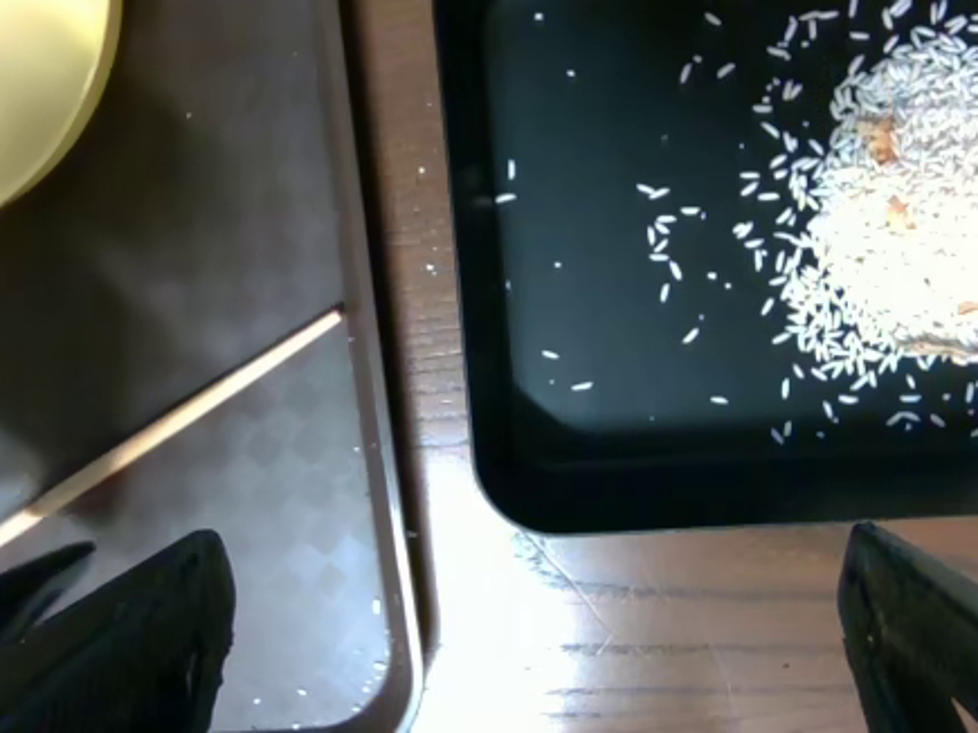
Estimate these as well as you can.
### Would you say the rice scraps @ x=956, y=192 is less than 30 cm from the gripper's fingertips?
Yes.

